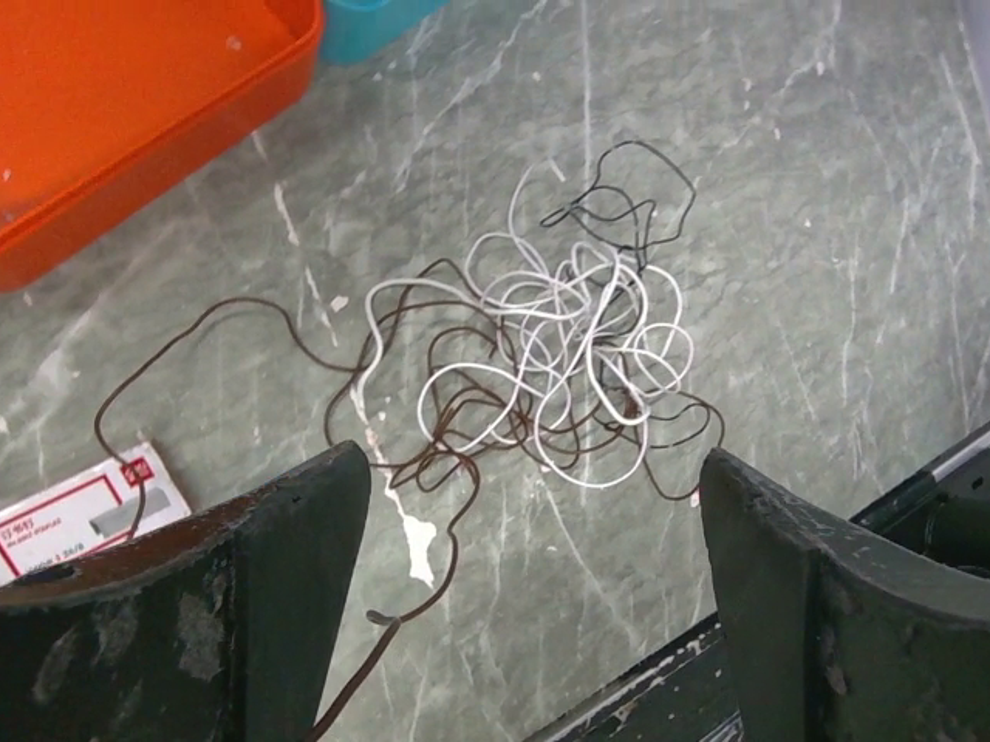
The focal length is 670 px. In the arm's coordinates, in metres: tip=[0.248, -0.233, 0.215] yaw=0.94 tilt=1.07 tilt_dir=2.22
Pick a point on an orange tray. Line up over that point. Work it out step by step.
Orange tray: pixel (81, 99)
Going straight down, the gripper lands at: (357, 449)
Offset right in the picture ≈ -0.125 m
Offset up in the picture ≈ 0.149 m
Picture right, in the arm's axes = (cos(yaw), sin(yaw)) = (cos(0.94), sin(0.94)) = (0.590, 0.808)
Picture up, in the arm's axes = (-sin(yaw), cos(yaw)) = (-0.808, 0.590)
Move = offset right · picture right + offset up · picture up = -0.125 · (0.590, 0.808) + 0.149 · (-0.808, 0.590) = (-0.194, -0.013) m
New position = tip + move = (0.248, -0.233) + (-0.194, -0.013) = (0.054, -0.246) m
Length of the move = √((-0.194)² + (-0.013)²) = 0.194 m
Lined up before the move (within 0.02 m)? 0.194 ≥ 0.02, so no
